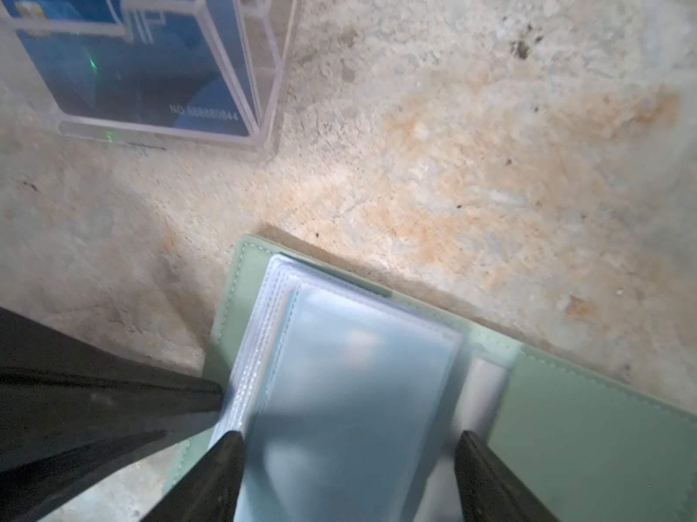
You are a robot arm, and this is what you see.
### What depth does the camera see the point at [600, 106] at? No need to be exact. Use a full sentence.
The estimated depth of the point at [600, 106] from the camera is 100 mm.

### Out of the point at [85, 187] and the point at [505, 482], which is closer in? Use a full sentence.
Looking at the point at [85, 187] and the point at [505, 482], the camera sits closer to the point at [505, 482].

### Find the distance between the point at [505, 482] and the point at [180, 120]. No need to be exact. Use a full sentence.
A string stretched from the point at [505, 482] to the point at [180, 120] would measure 146 mm.

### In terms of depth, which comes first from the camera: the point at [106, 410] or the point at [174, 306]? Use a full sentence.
Looking at the point at [106, 410] and the point at [174, 306], the camera sits closer to the point at [106, 410].

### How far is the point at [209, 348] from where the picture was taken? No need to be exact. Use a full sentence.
The point at [209, 348] sits 113 mm from the camera.

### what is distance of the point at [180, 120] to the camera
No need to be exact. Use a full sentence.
By my estimate, the point at [180, 120] is 112 mm from the camera.

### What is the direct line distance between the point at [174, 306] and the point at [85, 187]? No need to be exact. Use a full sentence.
The vector from the point at [174, 306] to the point at [85, 187] has a length of 68 mm.

